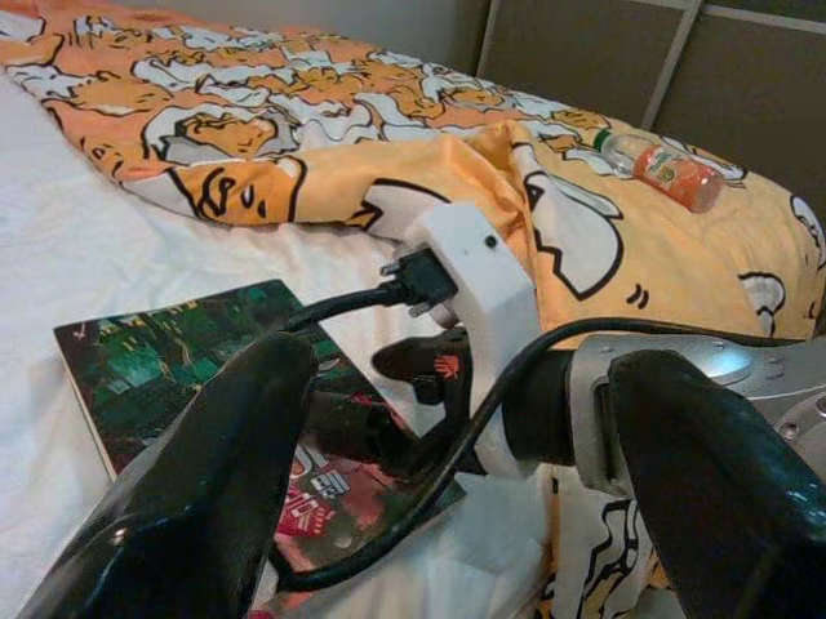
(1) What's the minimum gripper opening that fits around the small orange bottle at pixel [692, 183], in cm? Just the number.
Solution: 5.5
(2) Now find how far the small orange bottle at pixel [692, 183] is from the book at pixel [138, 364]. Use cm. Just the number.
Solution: 61.4
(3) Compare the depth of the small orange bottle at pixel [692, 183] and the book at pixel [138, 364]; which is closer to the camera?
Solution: book
